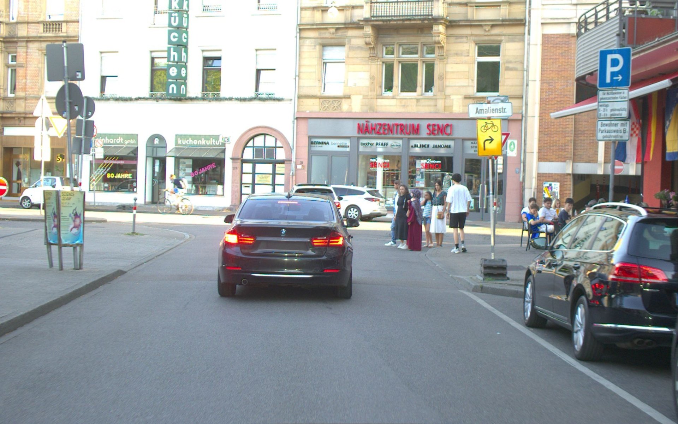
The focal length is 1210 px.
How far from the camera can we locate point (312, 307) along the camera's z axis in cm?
1504

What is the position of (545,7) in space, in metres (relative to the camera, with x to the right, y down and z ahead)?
(8.86, -8.43, 51.34)

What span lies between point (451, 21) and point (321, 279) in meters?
37.9

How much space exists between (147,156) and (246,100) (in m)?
9.11

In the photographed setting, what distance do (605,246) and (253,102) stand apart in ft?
153

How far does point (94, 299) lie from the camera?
1617cm

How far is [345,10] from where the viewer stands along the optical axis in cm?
5467

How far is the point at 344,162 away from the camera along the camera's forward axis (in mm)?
54938

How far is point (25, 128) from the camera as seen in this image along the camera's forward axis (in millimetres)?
61471

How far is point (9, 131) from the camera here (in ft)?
203

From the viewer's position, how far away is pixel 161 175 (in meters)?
59.0

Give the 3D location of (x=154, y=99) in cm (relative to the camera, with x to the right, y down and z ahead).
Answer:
(-882, -522, 5854)

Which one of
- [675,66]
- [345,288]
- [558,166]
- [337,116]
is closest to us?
[345,288]

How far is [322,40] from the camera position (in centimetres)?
5526

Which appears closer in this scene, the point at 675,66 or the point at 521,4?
the point at 675,66

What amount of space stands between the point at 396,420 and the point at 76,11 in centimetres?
5530

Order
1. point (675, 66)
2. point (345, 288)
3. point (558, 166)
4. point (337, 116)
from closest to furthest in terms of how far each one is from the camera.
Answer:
point (345, 288)
point (675, 66)
point (558, 166)
point (337, 116)

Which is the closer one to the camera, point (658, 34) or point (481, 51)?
point (658, 34)

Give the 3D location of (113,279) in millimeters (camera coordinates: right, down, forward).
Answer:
(-3379, 1084, 18322)

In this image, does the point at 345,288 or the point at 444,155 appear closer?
the point at 345,288

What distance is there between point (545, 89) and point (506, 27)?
3.17 metres

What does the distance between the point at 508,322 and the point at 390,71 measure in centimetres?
4021

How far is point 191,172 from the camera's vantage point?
5803 centimetres
